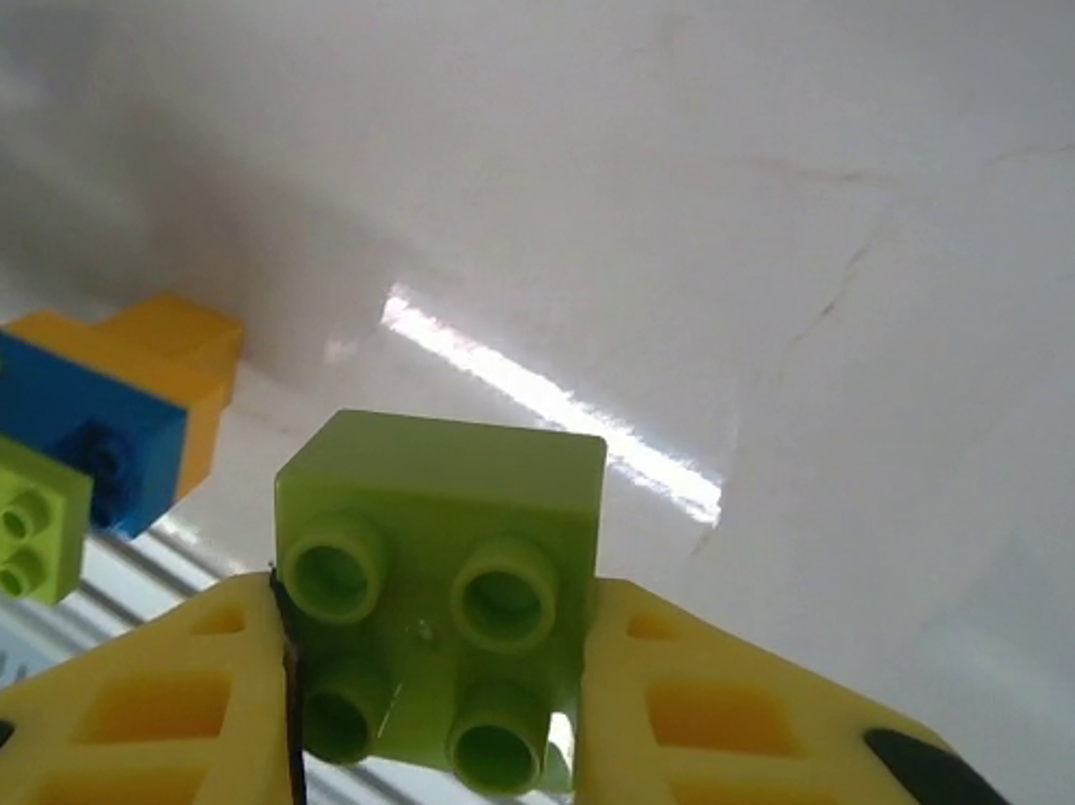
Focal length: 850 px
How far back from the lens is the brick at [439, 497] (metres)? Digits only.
0.079

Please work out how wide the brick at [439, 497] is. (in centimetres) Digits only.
2.9

